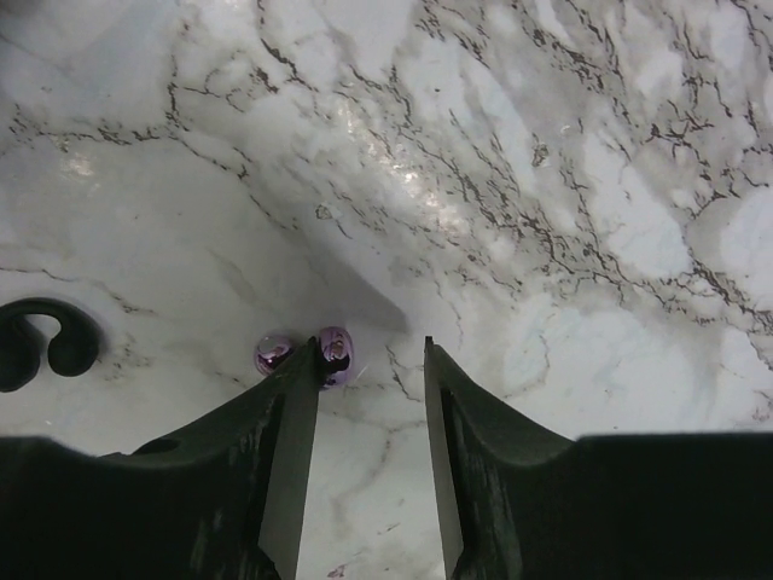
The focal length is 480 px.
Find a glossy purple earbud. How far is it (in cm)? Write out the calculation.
Position in the image: (336, 347)
Edge pixels: (334, 326), (340, 385)
Apparent span = √((340 - 334)² + (385 - 326)²) = 59 px
Physical span ≈ 2.0 cm
Depth = focal length · physical span / apparent span = 480 · 2.0 / 59 = 16.3 cm
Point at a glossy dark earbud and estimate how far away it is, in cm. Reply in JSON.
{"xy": [74, 349], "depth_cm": 12.5}
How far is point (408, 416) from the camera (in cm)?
17.6
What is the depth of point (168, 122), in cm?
11.6
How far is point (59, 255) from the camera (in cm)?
12.2
